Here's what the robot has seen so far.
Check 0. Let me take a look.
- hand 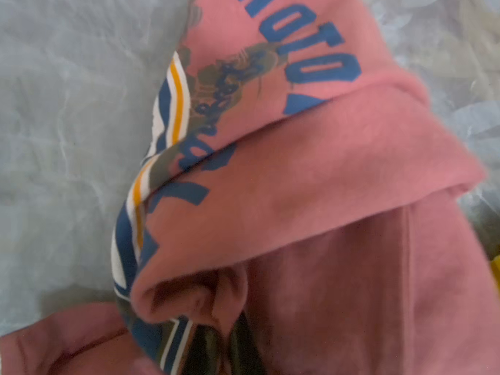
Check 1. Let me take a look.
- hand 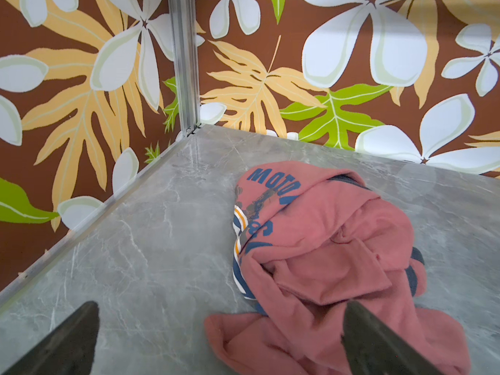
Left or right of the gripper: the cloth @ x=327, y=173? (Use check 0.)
right
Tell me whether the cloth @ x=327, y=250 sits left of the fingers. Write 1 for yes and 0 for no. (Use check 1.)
0
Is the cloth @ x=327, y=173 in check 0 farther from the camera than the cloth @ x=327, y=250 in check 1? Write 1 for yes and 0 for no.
0
